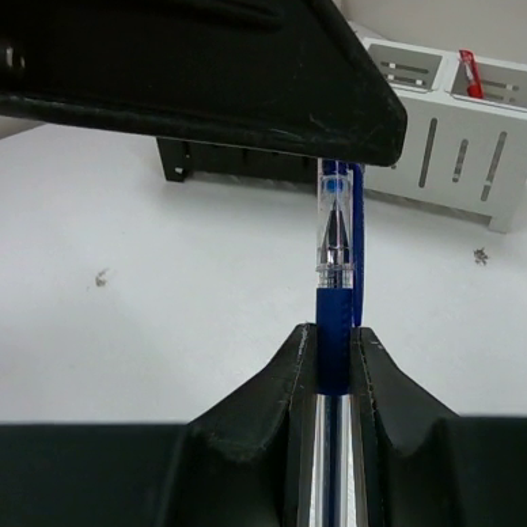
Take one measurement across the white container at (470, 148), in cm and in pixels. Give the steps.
Actual size ~ 13.8 cm
Edge pixels: (432, 202), (459, 60)
Apparent size = sqrt((459 - 432)**2 + (202 - 60)**2) = 145 px
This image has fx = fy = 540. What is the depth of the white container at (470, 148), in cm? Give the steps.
Depth = focal length * actual size / apparent size = 540 * 13.8 / 145 = 51.4 cm
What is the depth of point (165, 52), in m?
0.097
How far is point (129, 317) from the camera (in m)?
0.455
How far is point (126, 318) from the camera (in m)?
0.454
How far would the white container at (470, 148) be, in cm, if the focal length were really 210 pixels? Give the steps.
Depth = focal length * actual size / apparent size = 210 * 13.8 / 145 = 20.0 cm
